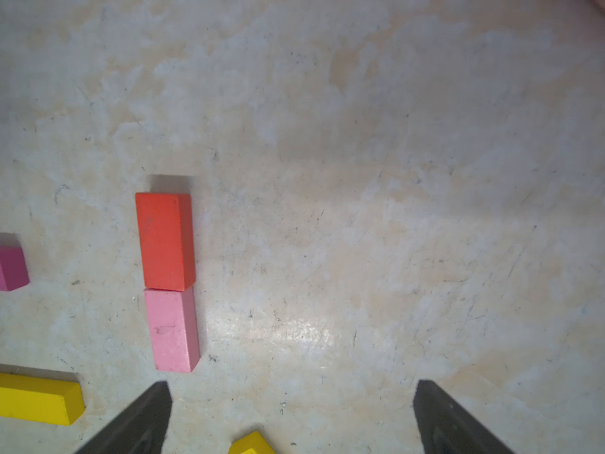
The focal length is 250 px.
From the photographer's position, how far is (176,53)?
15.1 centimetres

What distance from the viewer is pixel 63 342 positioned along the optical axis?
7.94 inches

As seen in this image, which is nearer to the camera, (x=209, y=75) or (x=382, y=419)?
(x=209, y=75)

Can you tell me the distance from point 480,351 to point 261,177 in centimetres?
18.1

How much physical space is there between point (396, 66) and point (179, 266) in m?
0.169

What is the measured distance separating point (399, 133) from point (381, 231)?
0.177 feet

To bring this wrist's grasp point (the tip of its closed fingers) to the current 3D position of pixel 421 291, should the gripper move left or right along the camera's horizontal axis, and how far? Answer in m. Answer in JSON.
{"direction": "right", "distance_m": 0.079}

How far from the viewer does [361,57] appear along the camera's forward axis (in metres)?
0.144

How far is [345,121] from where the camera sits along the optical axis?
151 millimetres

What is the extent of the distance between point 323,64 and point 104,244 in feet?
0.610

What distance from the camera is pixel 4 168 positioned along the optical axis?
175 millimetres

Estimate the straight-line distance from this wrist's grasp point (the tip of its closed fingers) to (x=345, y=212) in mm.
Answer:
96

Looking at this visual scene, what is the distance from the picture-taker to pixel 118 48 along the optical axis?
0.153m

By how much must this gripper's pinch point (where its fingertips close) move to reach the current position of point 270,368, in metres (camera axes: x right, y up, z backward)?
(-0.023, -0.046, -0.095)

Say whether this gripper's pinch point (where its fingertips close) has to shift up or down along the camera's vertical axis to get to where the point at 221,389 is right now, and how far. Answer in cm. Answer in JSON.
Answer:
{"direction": "down", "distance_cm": 6.7}

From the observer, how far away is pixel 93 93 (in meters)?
0.160

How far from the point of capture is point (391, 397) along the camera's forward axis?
0.604 ft

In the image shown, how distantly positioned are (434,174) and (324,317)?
0.109 meters

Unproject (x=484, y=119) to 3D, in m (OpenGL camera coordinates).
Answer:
(0.100, 0.055, -0.145)

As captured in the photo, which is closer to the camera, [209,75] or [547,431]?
[209,75]

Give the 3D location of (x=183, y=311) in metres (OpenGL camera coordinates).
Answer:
(-0.081, -0.054, -0.168)

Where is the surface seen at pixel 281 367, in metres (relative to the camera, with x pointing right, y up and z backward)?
(-0.016, -0.098, -0.187)

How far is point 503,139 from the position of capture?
146mm

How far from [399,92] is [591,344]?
0.191 metres

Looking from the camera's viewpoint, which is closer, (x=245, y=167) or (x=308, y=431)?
(x=245, y=167)
